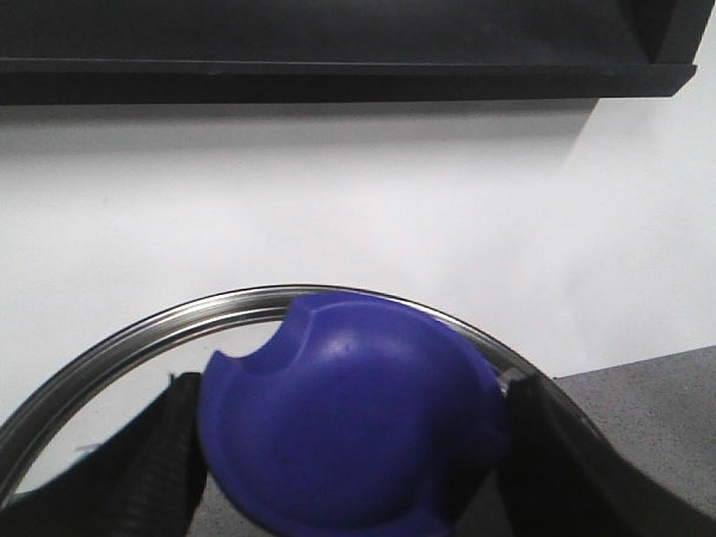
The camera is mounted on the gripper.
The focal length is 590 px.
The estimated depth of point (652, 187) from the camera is 534 millimetres.
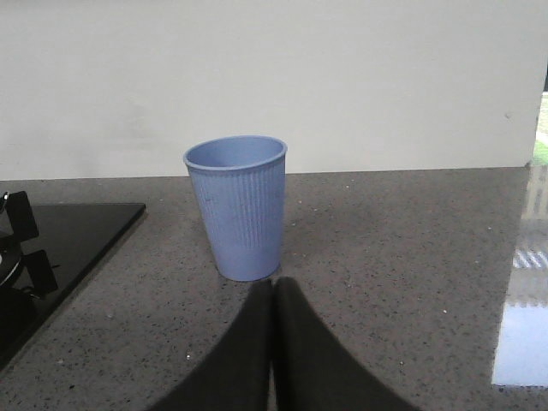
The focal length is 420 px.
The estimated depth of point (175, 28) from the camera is 517 millimetres.
